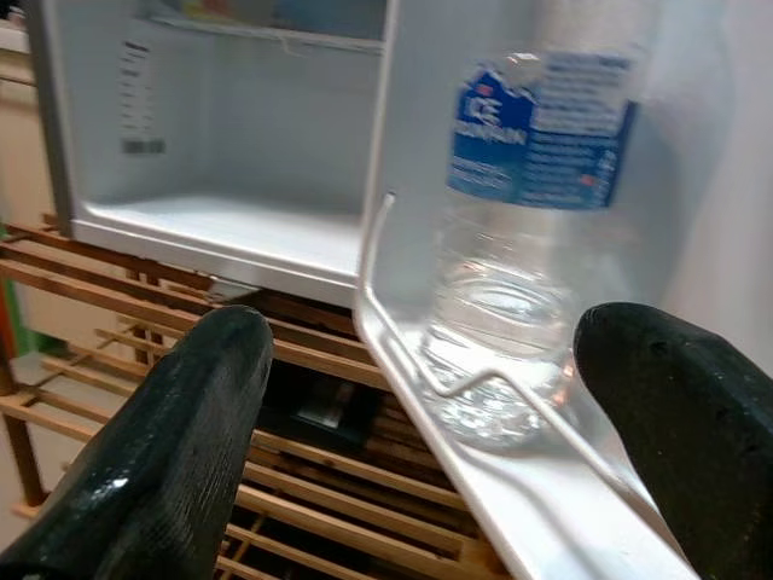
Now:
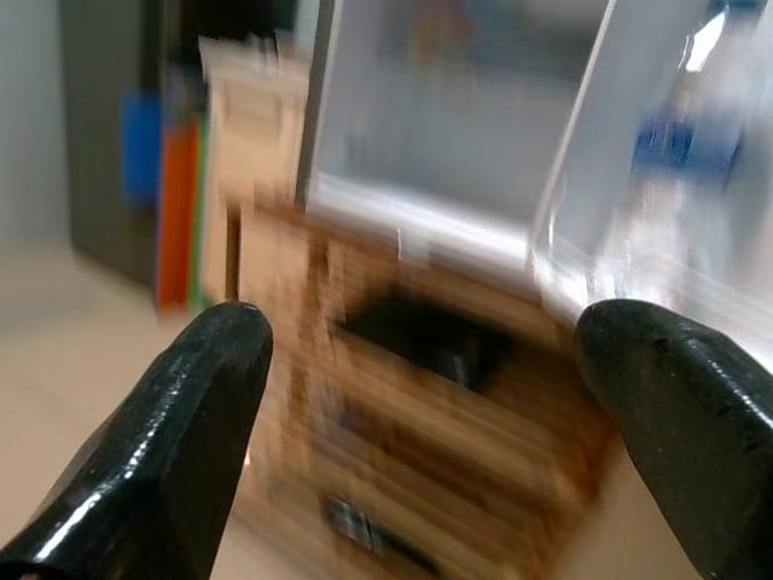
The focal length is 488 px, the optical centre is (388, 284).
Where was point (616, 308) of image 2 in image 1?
on the gripper
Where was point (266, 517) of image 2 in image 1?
out of view
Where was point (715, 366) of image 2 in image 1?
on the gripper
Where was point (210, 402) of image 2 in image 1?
on the gripper
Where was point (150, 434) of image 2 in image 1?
on the gripper
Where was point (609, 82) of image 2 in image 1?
[418, 35]
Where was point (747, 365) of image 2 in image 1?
on the gripper
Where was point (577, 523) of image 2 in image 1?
out of view
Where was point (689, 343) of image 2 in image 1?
on the gripper
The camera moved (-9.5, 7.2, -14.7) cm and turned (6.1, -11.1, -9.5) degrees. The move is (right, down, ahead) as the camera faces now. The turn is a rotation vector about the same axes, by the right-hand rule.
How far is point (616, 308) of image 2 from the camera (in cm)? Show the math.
In image 1: it moves with the camera, so can't triangulate
Depth ~ 9.1 cm
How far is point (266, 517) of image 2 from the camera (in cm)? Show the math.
In image 1: out of view, so can't triangulate
Depth ~ 87.7 cm
